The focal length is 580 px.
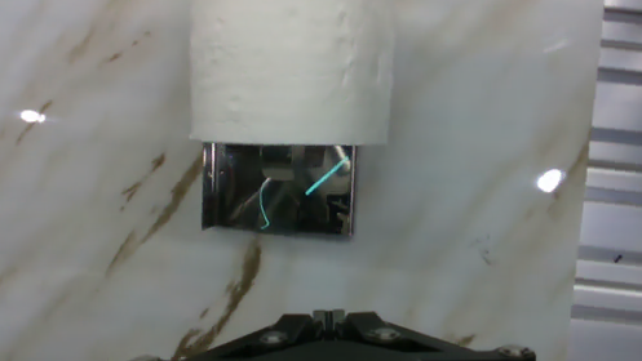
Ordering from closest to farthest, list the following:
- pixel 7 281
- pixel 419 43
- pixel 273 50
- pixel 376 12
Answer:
pixel 273 50, pixel 376 12, pixel 419 43, pixel 7 281

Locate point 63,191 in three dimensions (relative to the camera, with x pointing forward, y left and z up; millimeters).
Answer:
(406, 175, -7)

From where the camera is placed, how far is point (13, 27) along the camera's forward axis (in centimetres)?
39.9

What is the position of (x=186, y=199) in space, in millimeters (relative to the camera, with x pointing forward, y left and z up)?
(402, 92, -13)

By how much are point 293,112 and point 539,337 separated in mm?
241

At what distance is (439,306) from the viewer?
39.9 cm

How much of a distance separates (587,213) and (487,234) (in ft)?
0.224

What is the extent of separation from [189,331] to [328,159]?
0.153 m

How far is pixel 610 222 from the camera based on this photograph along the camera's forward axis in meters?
0.391

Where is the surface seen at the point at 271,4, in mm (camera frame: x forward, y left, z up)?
(278, 23, 84)

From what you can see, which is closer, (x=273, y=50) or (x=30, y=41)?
(x=273, y=50)

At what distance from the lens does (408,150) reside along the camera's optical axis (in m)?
0.392

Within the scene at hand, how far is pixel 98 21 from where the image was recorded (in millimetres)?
396

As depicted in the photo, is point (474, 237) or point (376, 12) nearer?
point (376, 12)

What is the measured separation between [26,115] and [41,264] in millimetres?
103

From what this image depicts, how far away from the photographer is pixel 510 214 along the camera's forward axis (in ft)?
1.285

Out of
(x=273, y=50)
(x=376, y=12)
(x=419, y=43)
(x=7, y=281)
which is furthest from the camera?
(x=7, y=281)

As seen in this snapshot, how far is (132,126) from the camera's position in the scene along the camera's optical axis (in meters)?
0.400

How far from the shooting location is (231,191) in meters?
0.397

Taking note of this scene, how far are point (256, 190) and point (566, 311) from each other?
0.225m

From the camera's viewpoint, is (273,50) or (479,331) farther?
(479,331)

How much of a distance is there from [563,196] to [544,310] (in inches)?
3.08

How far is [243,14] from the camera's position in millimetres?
280
